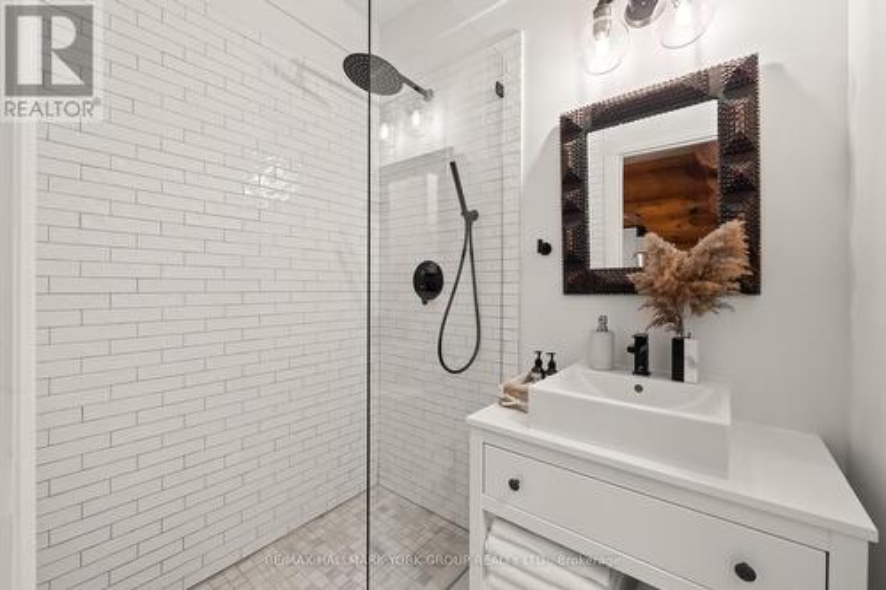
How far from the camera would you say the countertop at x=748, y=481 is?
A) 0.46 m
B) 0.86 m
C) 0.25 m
B)

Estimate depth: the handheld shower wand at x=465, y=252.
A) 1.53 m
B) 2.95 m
A)

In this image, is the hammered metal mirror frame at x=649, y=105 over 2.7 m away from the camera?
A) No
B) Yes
A)

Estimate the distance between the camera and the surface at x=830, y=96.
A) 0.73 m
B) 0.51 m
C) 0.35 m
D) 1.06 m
D)

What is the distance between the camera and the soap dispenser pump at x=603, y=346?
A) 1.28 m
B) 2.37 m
A)

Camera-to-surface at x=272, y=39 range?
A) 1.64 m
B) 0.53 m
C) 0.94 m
A)

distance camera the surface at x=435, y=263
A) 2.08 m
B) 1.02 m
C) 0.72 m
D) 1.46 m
D)

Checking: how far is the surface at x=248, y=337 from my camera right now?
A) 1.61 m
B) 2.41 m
A)

